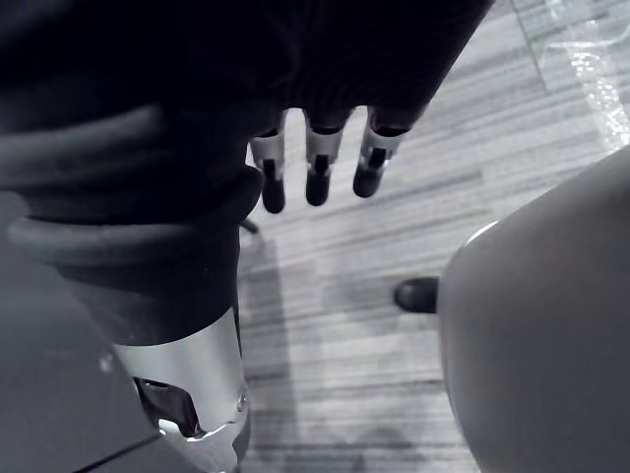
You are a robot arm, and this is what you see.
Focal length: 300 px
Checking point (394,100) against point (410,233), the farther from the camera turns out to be point (410,233).
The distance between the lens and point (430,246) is 55.3 cm.
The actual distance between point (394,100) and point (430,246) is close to 52.0 cm.
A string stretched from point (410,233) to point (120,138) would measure 57.3 cm.
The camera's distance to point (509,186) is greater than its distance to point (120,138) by 48.7 cm.
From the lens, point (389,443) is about 52.3 cm away.
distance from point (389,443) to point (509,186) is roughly 50.0 cm
